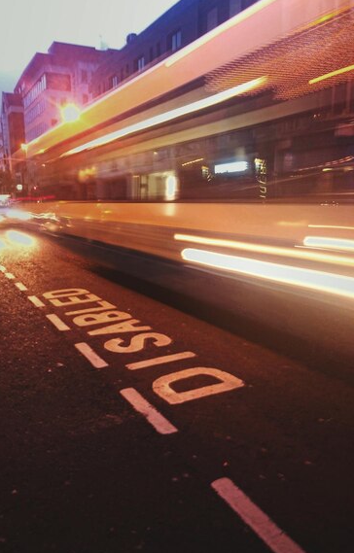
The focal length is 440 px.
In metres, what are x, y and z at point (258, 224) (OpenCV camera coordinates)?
(1.01, -0.66, 5.44)

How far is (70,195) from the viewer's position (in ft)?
40.6

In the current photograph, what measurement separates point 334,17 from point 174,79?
120 inches

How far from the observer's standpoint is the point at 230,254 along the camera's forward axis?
690cm

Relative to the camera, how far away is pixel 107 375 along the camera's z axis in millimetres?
4164

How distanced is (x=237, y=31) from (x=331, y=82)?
153cm

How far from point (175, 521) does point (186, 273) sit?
24.8 feet

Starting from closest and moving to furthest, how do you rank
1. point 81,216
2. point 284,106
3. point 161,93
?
point 284,106 < point 161,93 < point 81,216

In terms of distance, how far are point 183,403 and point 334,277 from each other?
2.95 meters

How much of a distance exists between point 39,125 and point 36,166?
61.6m

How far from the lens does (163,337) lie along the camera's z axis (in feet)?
17.3

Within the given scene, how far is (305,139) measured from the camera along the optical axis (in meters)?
4.52

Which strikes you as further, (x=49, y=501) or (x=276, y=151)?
(x=276, y=151)

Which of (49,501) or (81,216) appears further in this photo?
(81,216)

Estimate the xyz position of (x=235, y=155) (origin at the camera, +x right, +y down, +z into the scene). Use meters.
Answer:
(0.74, -1.52, 5.46)

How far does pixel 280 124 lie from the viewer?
4712mm

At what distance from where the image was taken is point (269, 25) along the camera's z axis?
4489mm

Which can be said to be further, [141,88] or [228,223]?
[141,88]

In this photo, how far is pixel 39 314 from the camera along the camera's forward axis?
6.29 m

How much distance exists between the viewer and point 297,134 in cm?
458

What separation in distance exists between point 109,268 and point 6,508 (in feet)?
26.4

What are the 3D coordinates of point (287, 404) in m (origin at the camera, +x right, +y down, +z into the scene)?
(0.90, 1.05, 3.59)

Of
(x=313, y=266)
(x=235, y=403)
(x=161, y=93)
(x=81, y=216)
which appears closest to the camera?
(x=235, y=403)
